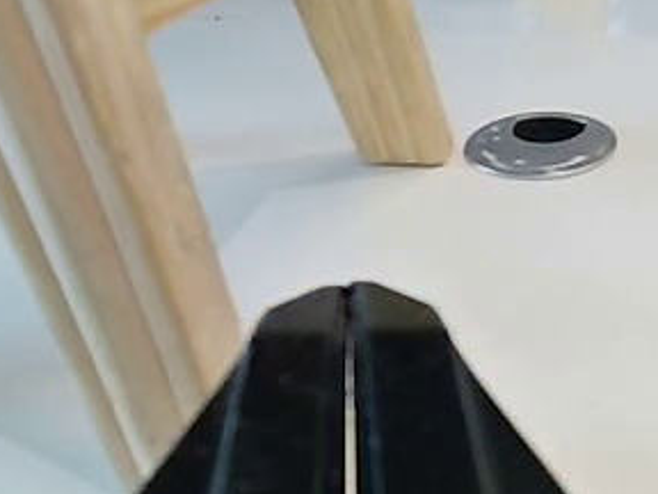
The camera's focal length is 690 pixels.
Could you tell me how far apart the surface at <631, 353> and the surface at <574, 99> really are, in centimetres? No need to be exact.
18 centimetres.
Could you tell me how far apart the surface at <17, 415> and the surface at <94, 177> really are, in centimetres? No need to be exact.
10 centimetres.
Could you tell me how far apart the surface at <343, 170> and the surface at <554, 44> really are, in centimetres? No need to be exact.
17 centimetres.
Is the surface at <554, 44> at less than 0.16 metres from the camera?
No.
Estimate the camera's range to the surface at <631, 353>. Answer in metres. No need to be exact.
0.18 metres.
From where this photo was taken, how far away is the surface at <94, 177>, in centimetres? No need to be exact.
13 centimetres.
